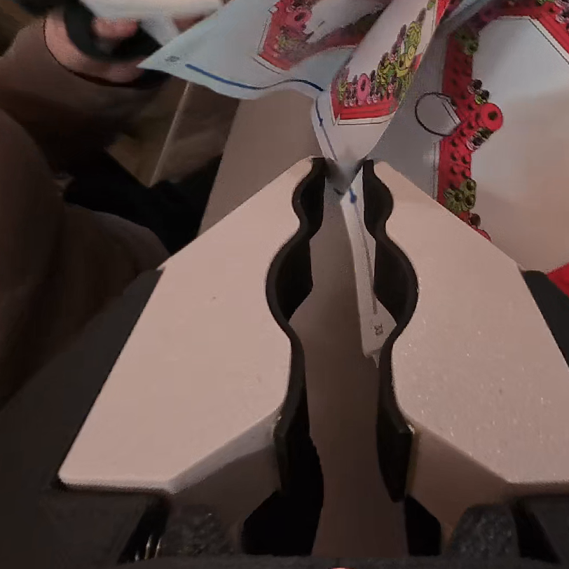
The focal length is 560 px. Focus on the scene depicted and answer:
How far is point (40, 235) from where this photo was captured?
0.321 metres

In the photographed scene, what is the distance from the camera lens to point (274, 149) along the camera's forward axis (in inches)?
10.08

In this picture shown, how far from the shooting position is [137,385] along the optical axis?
8.1 centimetres

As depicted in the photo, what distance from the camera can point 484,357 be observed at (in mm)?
79

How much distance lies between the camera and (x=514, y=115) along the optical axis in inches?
6.65

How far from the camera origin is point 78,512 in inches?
2.68

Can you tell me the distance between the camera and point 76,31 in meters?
0.278

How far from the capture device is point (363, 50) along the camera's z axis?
0.485ft

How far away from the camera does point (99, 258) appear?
363mm
